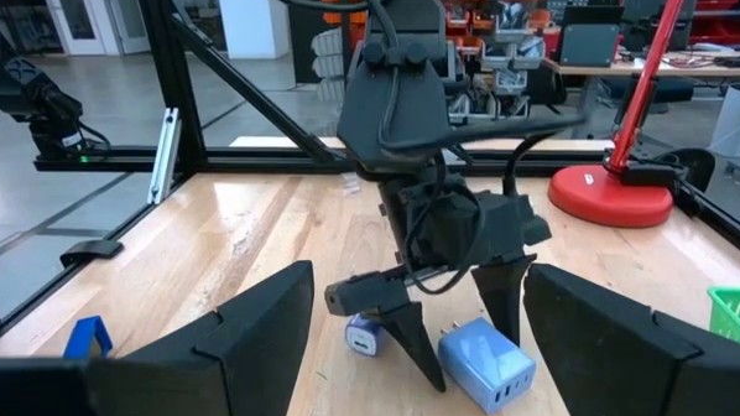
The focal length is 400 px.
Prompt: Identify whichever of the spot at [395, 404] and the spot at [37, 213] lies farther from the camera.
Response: My answer is the spot at [37, 213].

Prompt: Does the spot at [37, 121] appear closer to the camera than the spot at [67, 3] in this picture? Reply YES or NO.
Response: YES

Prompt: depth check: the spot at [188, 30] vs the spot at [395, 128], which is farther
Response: The spot at [188, 30] is further.

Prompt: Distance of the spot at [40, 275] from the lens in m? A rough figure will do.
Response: Roughly 1.79 metres.

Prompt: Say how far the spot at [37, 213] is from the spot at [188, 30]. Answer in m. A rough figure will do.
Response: approx 2.42 metres

